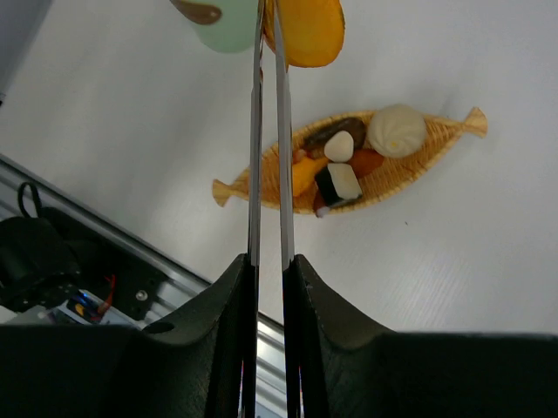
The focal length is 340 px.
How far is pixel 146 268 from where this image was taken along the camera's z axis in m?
0.435

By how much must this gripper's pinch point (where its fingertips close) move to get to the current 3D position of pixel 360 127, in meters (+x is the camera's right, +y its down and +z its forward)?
(0.094, -0.114, 0.231)

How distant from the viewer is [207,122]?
43.5 centimetres

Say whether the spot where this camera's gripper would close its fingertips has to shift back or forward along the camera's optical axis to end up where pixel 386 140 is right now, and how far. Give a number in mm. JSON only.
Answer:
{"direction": "forward", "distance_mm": 202}

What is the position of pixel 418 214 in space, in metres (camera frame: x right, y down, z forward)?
(0.161, 0.003, 0.393)

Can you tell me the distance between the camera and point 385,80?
0.404 meters

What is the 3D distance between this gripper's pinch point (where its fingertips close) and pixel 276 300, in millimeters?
280

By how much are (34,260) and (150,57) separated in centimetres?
29.1

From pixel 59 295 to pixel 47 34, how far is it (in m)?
0.373

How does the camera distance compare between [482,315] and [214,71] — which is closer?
[482,315]

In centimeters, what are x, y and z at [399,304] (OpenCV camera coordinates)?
(14.0, 10.7, 39.3)

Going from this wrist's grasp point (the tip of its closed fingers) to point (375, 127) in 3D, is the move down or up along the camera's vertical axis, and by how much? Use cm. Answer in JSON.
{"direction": "up", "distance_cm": 10.9}

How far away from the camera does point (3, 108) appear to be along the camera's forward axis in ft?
1.592

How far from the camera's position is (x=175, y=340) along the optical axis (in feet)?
0.209

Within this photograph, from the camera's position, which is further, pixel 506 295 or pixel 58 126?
pixel 58 126

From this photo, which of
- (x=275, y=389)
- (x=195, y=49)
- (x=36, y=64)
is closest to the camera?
(x=275, y=389)

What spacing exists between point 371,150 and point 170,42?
29.8 centimetres

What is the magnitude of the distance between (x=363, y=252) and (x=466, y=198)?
0.430 ft

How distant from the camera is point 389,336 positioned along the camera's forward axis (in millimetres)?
40

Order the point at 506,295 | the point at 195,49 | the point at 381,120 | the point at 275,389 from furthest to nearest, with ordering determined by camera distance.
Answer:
1. the point at 195,49
2. the point at 275,389
3. the point at 506,295
4. the point at 381,120

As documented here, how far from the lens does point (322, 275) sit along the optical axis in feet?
1.336

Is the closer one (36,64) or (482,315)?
(482,315)

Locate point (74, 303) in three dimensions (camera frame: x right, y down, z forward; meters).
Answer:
(-0.273, 0.122, 0.451)

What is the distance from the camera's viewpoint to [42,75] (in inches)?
18.71

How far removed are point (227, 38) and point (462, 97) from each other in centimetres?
28.1

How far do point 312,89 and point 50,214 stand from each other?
15.34 inches

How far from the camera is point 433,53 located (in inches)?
15.62
